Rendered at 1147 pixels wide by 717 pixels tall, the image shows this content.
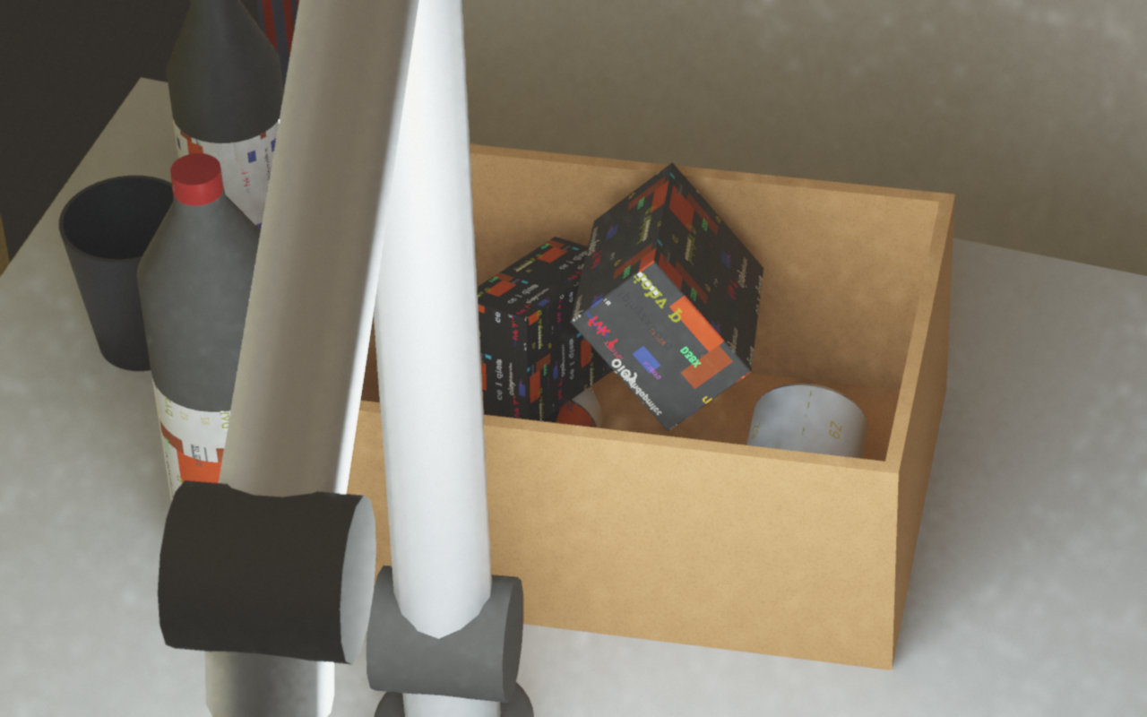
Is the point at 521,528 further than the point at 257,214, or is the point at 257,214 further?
the point at 257,214

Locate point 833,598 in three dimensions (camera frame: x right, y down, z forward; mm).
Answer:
(159, 146, 2237)

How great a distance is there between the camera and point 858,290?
240.2 centimetres

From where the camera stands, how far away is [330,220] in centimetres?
166.1

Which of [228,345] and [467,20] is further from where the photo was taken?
[467,20]

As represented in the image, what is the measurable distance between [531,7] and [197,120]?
0.64m

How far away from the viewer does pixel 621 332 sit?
2.21 metres

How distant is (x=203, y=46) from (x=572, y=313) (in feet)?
1.01

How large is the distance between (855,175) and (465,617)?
990 millimetres

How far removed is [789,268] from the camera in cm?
240.1

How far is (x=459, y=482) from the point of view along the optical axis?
2.06 m

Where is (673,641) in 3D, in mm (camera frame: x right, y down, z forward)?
(63, 177, 2293)

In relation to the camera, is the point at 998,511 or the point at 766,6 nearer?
the point at 998,511

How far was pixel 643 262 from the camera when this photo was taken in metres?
2.20

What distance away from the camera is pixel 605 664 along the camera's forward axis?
2.28 meters

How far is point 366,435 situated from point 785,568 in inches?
10.52

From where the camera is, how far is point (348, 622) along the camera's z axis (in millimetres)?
1586
